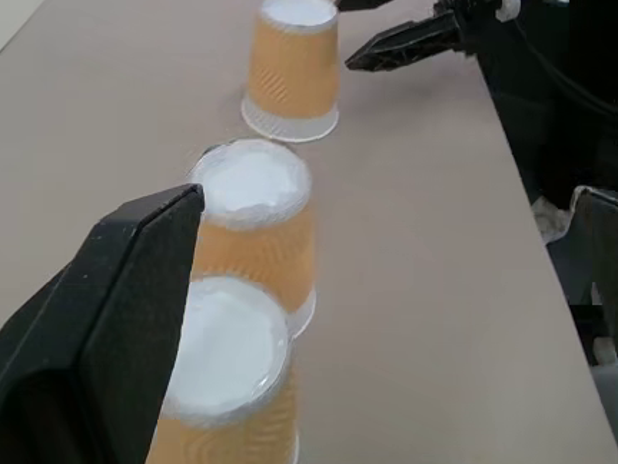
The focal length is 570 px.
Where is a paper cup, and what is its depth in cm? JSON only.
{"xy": [291, 96], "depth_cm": 36.1}
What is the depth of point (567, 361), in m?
0.286
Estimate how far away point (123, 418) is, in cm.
6.8
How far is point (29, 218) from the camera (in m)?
0.309
